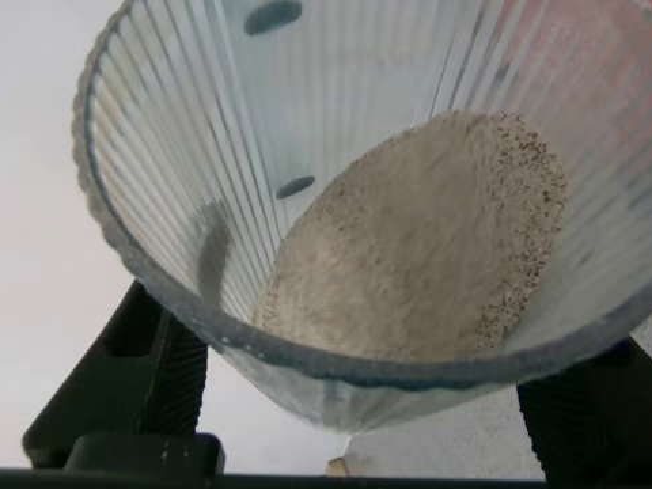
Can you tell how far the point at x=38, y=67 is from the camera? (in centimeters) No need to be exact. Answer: 28 centimeters from the camera.
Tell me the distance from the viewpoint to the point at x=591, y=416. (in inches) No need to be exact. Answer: Depth: 3 inches.
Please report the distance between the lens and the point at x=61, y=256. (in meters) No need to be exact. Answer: The camera is 0.36 meters from the point at x=61, y=256.
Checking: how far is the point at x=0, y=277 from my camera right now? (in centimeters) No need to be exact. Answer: 36 centimeters.
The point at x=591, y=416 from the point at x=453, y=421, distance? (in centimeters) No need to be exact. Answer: ~42 centimeters
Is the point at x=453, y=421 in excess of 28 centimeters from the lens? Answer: Yes
